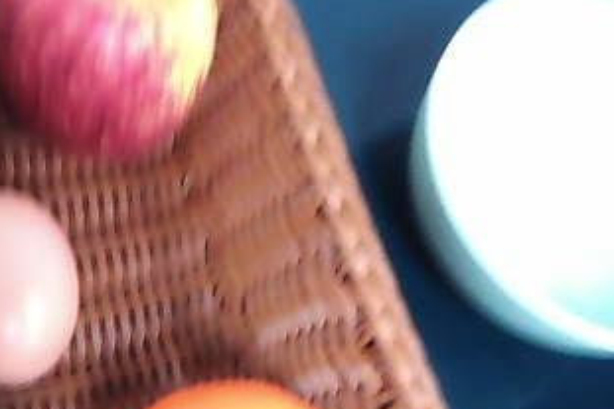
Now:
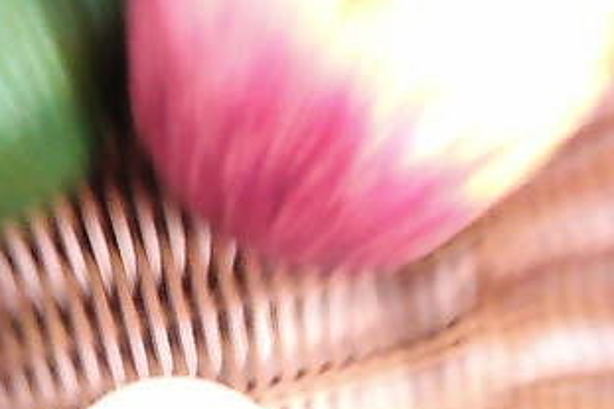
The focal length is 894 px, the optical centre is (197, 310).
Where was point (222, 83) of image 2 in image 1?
[39, 7]
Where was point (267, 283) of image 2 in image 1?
[70, 192]
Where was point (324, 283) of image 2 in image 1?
[105, 193]
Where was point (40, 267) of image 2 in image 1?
out of view
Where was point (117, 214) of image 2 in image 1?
out of view
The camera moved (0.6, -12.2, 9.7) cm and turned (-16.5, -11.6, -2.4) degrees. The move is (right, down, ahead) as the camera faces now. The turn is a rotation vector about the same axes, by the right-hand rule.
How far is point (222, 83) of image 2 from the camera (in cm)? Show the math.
Same point in image 1: (39, 7)
Lens distortion: small
Without the rotation = (39, 7) rotated by (16.5, 11.6, 2.4) degrees = (233, -318)
Shift in y = -318 - 83 = -401 px
Pixels from centre = -318 - 310 = -628 px
Depth = (focal length × move down - pixels from centre × move ahead) / shift = (894 × (-12.2) - (-628) × 9.7) / (-401) = (-10906.8 - (-6091.6)) / (-401) = -4815.2 / (-401) = 12.0 cm
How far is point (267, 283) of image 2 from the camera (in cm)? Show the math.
Same point in image 1: (70, 192)
Lens distortion: small
Without the rotation = (70, 192) rotated by (16.5, 11.6, 2.4) degrees = (261, -89)
Shift in y = -89 - 283 = -372 px
Pixels from centre = -89 - 310 = -399 px
Depth = (focal length × move down - pixels from centre × move ahead) / shift = (894 × (-12.2) - (-399) × 9.7) / (-372) = (-10906.8 - (-3870.3)) / (-372) = -7036.5 / (-372) = 18.9 cm
